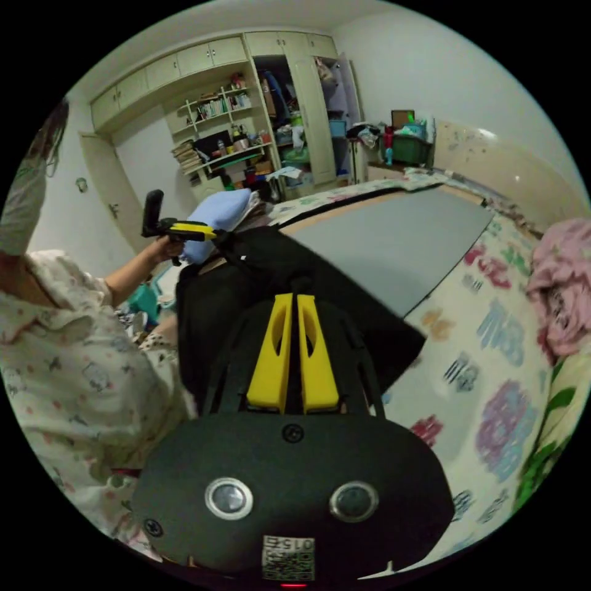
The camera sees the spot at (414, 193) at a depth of 0.771 metres.
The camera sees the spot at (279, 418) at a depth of 0.048 metres.
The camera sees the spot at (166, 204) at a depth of 2.237 metres.
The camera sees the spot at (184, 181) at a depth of 2.165 metres.
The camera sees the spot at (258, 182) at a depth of 2.380 metres.
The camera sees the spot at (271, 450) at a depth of 0.039 metres.
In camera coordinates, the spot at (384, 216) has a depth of 0.587 metres.
